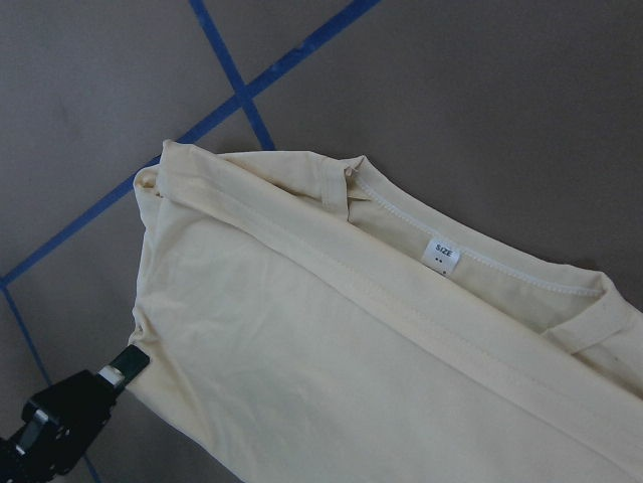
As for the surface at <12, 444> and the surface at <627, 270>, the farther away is the surface at <12, 444>.
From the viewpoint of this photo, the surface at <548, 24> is 9.3 in away.
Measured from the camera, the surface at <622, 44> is 8.9 in away.
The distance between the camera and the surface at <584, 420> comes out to 10.2 in.
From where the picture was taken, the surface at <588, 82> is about 9.2 in away.
